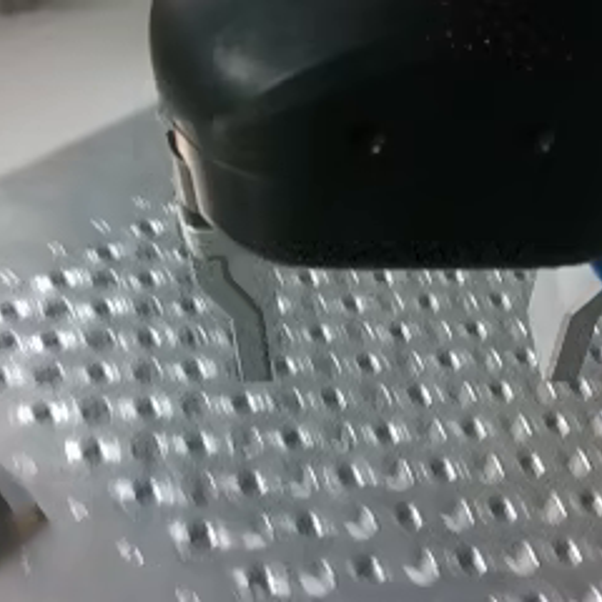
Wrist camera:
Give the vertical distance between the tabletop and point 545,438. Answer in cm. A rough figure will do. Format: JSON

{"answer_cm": 0}

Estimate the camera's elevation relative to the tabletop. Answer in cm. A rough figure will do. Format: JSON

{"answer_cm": 18}

